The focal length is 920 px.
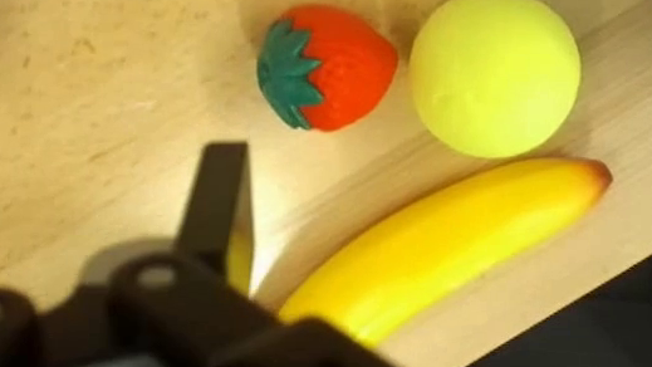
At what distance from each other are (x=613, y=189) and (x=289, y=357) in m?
0.33

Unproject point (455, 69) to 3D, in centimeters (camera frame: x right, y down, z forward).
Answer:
(4.2, -3.7, 29.9)

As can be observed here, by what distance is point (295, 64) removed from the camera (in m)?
0.30

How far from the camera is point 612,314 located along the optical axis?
5.327 feet

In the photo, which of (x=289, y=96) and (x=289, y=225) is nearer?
(x=289, y=96)

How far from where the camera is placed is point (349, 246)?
368 mm

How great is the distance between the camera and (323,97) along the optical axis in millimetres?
297

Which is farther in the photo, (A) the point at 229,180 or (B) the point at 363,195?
(B) the point at 363,195

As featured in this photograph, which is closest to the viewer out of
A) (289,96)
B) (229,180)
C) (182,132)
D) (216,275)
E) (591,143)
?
(216,275)

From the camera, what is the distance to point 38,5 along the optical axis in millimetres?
308

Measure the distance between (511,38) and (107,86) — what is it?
5.55 inches

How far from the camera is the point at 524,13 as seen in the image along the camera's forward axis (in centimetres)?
29.8

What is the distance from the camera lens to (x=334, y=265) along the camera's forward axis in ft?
1.20

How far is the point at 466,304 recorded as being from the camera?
40.9cm

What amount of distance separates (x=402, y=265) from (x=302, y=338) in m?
0.27

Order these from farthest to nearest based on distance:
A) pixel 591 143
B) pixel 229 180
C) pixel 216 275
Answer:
pixel 591 143, pixel 229 180, pixel 216 275

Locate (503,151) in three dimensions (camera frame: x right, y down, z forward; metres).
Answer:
(0.061, -0.011, 0.314)

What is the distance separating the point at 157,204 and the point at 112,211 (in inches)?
0.66

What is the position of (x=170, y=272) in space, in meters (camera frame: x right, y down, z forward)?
(-0.019, 0.011, 0.112)

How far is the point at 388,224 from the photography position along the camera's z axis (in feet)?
1.20

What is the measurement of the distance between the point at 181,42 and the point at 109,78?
0.03 m

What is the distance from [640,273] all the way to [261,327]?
5.410ft
